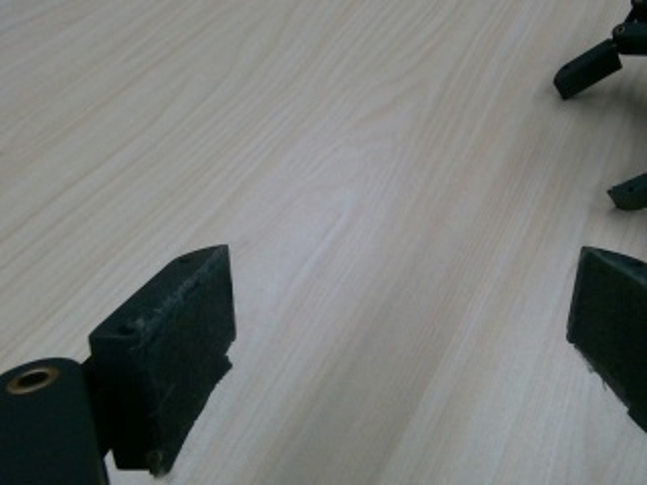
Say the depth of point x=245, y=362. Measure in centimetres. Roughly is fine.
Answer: 21 centimeters
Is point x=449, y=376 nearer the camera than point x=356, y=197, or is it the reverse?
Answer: point x=449, y=376
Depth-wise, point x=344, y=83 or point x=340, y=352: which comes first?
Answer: point x=340, y=352
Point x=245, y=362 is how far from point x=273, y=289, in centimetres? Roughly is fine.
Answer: 4 centimeters
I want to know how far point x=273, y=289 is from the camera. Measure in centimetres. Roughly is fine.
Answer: 23 centimeters
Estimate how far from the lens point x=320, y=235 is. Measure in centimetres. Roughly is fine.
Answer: 24 centimeters
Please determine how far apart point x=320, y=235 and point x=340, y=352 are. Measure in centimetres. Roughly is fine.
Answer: 7 centimeters
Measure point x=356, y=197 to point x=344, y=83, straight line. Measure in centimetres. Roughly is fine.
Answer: 10 centimeters
